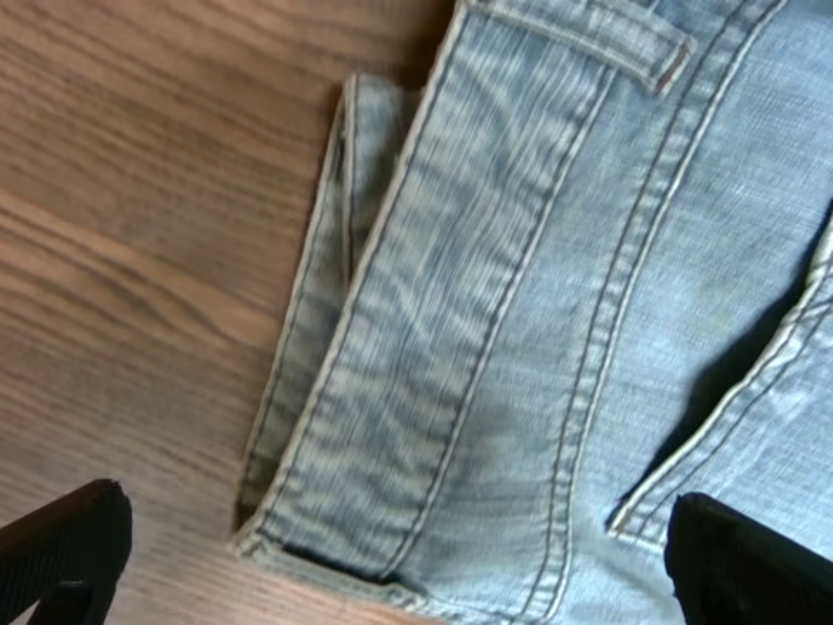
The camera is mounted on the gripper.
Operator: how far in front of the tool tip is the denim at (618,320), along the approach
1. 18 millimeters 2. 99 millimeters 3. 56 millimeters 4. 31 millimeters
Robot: 2
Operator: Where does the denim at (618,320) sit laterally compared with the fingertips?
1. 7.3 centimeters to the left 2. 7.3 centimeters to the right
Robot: 2
